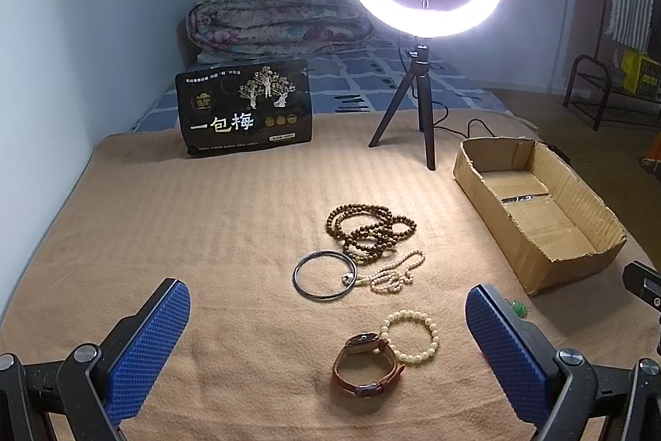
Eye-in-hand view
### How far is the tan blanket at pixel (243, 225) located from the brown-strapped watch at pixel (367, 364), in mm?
243 mm

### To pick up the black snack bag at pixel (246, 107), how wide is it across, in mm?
152 mm

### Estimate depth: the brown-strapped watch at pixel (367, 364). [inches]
10.8 in

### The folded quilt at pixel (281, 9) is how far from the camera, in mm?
1078 mm

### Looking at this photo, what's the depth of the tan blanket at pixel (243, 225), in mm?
432 mm

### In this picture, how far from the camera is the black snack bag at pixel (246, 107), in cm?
55.4 cm

